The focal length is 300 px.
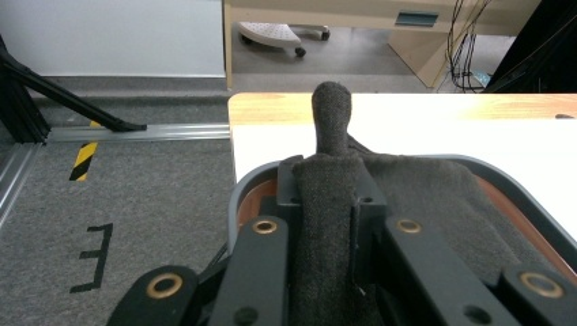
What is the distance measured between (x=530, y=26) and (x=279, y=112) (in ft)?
4.671

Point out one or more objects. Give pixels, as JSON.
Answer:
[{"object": "garment", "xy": [429, 197]}]

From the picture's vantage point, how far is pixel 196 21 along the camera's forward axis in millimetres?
1177

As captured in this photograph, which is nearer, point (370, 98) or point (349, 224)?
point (349, 224)

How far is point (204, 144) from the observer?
1169 mm

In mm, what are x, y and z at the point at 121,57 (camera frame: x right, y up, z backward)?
(-695, 439, -1220)

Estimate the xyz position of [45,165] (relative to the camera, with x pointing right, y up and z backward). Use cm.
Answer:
(-83.7, -0.7, -100.8)

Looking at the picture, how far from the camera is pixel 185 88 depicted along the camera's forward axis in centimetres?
138.7

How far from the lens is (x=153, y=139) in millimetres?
1153

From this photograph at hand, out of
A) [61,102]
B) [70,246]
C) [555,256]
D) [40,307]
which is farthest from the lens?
[61,102]

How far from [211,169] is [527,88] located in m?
1.442

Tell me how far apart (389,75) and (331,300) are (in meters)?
1.869

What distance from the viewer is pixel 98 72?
1241 mm

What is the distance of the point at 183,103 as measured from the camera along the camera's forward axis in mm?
1322

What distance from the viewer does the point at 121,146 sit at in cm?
110.8

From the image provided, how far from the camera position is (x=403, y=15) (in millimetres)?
1376

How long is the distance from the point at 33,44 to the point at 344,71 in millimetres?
1432

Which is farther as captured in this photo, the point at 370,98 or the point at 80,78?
the point at 80,78
